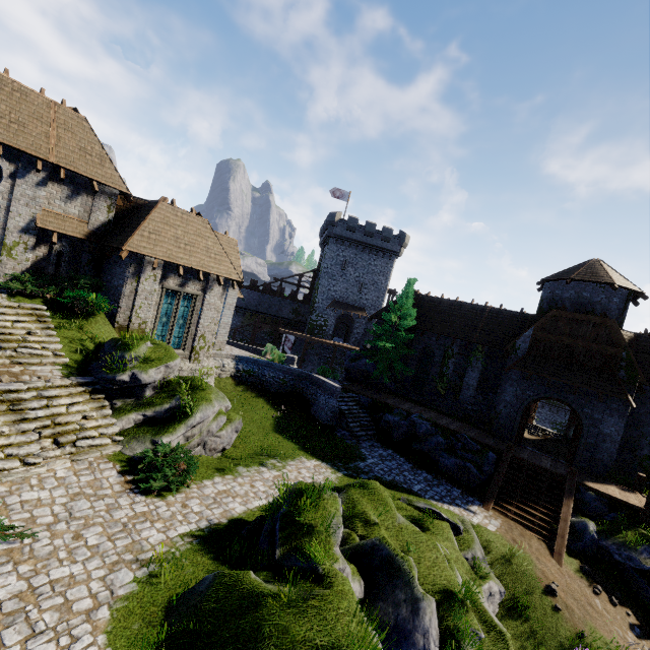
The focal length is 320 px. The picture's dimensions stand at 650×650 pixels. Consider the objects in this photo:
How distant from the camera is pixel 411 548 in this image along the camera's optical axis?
10.4 metres

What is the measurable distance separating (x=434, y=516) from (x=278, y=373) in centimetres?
1452

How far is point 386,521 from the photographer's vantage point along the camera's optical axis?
37.6ft

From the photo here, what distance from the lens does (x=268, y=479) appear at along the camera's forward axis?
1298 centimetres

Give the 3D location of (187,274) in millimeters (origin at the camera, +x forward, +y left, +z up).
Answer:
(18672, 7906, 2888)

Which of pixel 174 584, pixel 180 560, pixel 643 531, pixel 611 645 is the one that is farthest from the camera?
pixel 643 531

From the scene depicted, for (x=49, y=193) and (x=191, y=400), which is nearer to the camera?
(x=191, y=400)

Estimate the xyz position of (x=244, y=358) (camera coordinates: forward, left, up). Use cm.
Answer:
(2425, 602, -246)

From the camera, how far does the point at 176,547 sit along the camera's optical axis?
27.1 ft

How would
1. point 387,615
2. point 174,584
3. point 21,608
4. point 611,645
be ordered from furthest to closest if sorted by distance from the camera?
1. point 611,645
2. point 387,615
3. point 174,584
4. point 21,608

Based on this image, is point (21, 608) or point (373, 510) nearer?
point (21, 608)

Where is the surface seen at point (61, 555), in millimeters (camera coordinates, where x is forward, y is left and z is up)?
(7121, 5775, -5040)

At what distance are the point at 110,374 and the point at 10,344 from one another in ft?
11.2

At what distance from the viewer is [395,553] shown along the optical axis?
355 inches

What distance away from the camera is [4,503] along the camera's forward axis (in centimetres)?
793

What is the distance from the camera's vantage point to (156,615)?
6.45 meters

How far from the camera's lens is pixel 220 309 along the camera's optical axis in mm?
20906

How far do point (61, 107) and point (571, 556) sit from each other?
31.9 meters

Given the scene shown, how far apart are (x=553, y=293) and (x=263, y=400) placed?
22.6m

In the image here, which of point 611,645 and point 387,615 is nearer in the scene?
point 387,615

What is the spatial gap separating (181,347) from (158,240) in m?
6.29

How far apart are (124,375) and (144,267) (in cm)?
662

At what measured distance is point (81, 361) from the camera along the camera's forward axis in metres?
13.4
